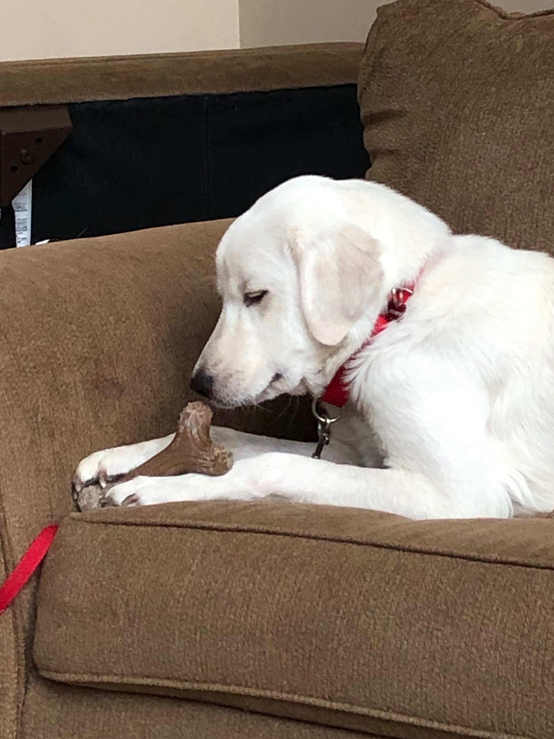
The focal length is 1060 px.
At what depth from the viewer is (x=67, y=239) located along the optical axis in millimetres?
2498

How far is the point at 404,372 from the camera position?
1600 millimetres

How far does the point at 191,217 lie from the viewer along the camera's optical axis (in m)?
2.78

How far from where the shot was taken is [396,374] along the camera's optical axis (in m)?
1.60

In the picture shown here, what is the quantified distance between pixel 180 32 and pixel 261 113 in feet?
3.87

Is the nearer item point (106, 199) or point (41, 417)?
point (41, 417)

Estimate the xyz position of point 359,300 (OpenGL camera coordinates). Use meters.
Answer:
(0.12, 0.10, -1.58)

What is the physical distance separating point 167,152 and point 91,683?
1.60m

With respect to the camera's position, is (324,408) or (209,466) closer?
(209,466)

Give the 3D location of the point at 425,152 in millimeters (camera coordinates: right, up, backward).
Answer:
(282, 412, -2003)

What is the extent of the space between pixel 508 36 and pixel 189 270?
30.3 inches

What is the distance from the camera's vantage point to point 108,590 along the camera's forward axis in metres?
1.34

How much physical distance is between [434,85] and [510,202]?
0.97 feet

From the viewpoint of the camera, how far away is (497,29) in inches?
79.7

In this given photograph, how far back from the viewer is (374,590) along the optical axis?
1210mm

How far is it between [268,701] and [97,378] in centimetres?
56

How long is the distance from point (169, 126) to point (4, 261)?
1.07 metres

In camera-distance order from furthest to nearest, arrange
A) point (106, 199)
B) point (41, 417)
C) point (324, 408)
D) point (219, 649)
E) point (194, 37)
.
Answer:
point (194, 37)
point (106, 199)
point (324, 408)
point (41, 417)
point (219, 649)

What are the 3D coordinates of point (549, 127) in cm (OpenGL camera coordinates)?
(49, 44, -190)

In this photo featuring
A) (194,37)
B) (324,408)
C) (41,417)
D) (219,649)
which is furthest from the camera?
(194,37)

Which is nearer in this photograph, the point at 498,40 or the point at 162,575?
the point at 162,575

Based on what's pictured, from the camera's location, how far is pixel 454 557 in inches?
47.5

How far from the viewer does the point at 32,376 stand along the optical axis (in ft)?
4.89
